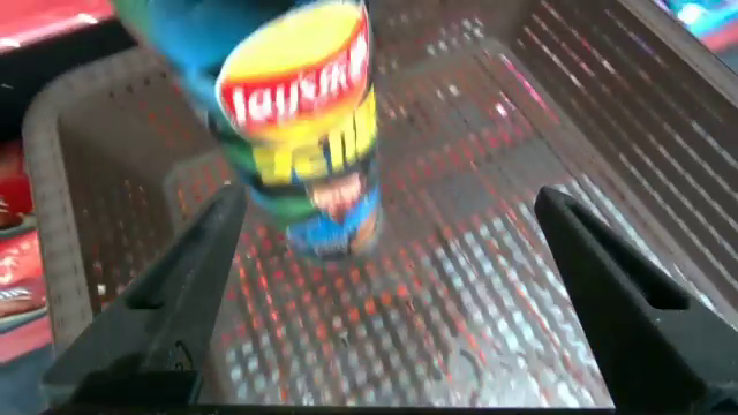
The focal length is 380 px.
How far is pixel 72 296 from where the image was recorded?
181 mm

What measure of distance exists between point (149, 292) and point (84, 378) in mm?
20

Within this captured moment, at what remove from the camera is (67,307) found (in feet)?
0.59

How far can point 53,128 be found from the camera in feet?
0.68

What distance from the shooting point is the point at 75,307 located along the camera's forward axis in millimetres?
179

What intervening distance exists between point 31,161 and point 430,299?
0.802 feet

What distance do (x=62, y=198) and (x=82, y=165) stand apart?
0.03 metres

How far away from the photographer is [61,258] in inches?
7.38

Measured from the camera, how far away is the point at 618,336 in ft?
0.27

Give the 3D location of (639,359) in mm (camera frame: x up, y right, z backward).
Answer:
(-31, 54, -76)

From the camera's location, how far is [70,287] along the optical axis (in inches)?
7.19

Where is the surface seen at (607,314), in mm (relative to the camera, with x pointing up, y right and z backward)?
(-25, 54, -87)

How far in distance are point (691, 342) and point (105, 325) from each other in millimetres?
108

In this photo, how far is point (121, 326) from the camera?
0.231ft

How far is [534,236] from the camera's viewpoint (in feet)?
0.86

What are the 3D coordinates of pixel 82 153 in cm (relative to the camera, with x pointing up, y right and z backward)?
(3.0, -16.7, -21.6)

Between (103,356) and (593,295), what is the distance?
0.341ft
